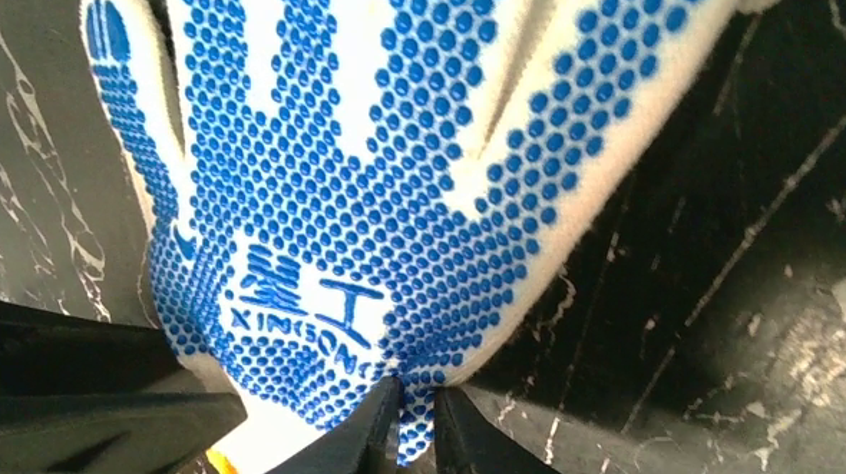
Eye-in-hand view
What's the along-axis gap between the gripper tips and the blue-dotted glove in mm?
19 mm
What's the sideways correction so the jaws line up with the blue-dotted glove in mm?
6 mm left
